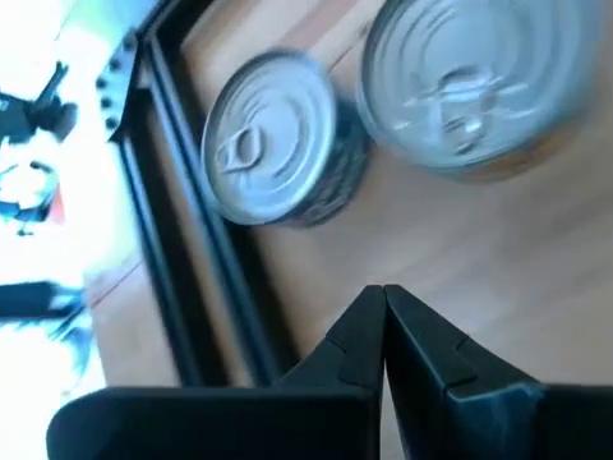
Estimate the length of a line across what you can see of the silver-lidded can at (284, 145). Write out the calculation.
True span ~ 8.4 cm
Edges: (284, 50), (284, 222)
Span in pixels = 222 - 50 = 172 px
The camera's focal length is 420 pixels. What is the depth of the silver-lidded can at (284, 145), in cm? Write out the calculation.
Distance from the camera = focal length * true span / span in pixels = 420 * 8.4 / 172 = 20.5 cm
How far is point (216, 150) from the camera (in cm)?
22.2
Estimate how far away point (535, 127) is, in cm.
13.5
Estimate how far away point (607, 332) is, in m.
0.146
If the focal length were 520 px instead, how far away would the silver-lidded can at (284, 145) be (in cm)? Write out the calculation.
Distance from the camera = focal length * true span / span in pixels = 520 * 8.4 / 172 = 25.4 cm
